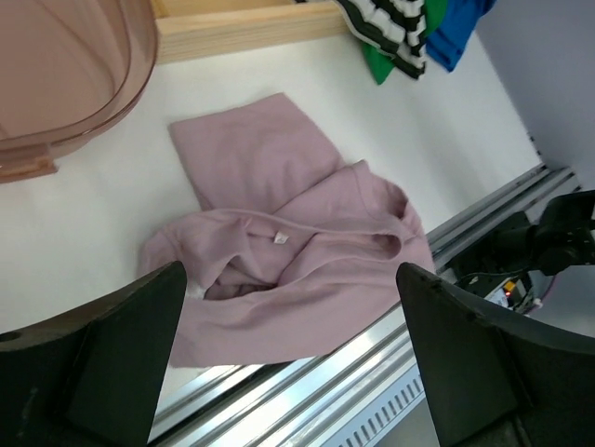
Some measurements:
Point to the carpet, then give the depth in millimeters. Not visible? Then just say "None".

None

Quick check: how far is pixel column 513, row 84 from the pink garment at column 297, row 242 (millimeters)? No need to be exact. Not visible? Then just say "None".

614mm

